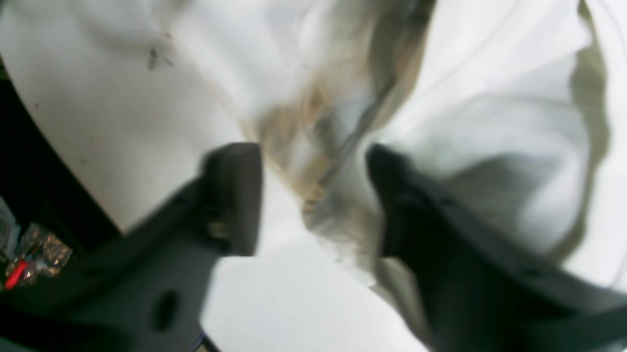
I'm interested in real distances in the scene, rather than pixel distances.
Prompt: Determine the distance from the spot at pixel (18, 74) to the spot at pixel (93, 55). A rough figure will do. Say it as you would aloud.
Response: Six centimetres

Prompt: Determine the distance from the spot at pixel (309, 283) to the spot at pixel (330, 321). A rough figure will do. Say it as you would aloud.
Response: Three centimetres

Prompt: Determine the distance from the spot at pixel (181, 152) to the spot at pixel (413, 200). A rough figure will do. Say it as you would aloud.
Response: Sixteen centimetres

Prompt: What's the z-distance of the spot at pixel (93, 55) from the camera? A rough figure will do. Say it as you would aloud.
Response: Eighteen centimetres

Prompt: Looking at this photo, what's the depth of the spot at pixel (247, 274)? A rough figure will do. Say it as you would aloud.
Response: Eighteen centimetres

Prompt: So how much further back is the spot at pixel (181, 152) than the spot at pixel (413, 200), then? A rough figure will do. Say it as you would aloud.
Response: Ten centimetres

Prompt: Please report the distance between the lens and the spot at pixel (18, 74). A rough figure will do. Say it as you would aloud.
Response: Eighteen centimetres

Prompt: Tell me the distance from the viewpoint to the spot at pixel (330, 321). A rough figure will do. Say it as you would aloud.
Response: Eighteen centimetres

